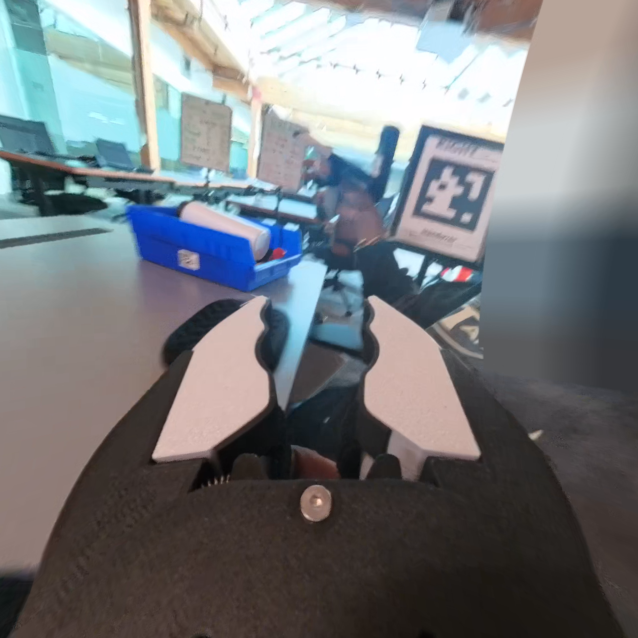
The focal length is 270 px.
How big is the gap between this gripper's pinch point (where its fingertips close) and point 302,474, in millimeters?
113

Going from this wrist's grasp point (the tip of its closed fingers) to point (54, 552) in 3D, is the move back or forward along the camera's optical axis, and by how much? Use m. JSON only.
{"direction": "back", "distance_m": 0.097}

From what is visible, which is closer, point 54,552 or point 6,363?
point 54,552

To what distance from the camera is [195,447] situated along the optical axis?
0.062 m

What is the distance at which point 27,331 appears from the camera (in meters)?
0.293

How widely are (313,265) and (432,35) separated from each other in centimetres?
363.9

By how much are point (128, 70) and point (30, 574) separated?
6872 mm

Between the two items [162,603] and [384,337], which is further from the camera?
[384,337]

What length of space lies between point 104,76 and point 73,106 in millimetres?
803

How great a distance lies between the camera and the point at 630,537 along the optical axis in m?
0.117

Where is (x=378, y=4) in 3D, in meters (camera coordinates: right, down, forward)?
(0.684, -3.623, 3.086)

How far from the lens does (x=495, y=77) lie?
4.078m

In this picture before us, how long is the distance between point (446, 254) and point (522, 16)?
14.435ft

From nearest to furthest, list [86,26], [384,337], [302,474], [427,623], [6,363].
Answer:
[427,623] < [384,337] < [302,474] < [6,363] < [86,26]

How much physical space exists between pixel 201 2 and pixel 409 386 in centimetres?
635.5

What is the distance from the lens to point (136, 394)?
0.797 ft

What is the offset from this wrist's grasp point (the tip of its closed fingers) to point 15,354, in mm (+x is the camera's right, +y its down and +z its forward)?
(-292, 44, 115)

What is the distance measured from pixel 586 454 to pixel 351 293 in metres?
2.565

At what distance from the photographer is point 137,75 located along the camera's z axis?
362.6cm

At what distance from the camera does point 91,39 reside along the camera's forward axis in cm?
406.4

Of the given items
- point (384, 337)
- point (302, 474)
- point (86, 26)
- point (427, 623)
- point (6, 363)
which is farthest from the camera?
point (86, 26)

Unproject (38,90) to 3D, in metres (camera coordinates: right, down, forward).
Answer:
(-4.034, -3.284, 3.848)

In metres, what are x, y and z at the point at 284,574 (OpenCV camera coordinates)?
(-0.005, 0.039, 0.041)

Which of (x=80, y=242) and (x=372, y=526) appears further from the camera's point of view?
(x=80, y=242)

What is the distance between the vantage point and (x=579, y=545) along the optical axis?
0.047 m

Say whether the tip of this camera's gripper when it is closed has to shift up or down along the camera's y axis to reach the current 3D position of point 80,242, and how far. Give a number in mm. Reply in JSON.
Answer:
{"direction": "up", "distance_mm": 159}

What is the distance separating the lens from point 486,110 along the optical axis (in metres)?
4.398
